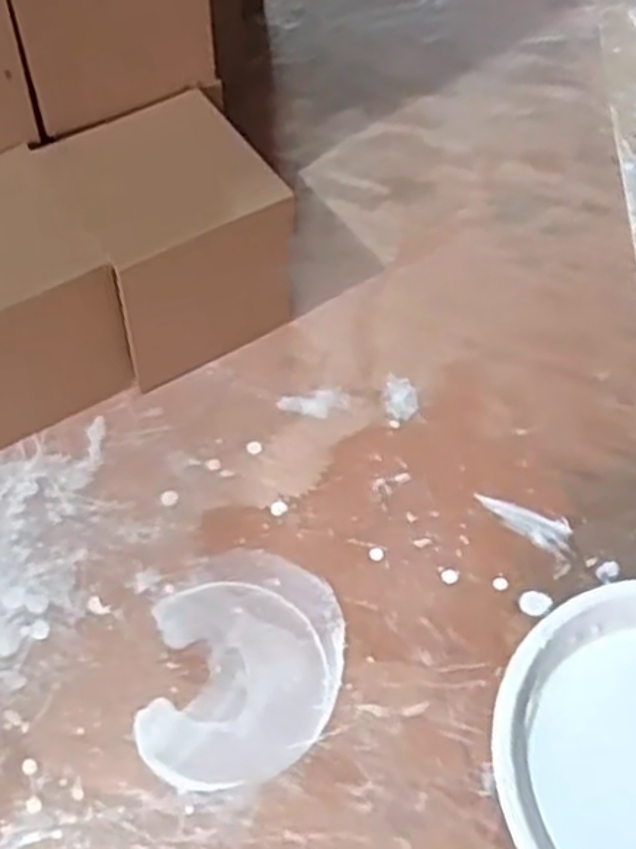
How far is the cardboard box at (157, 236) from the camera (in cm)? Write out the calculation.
Endpoints: (139, 111), (240, 347)
True size ≈ 15.7 cm
Size in the image = √((240 − 139)² + (347 − 111)²) = 257 px
Focal length ≈ 930 px
Depth = focal length × true size / size in the image = 930 × 15.7 / 257 = 56.8 cm
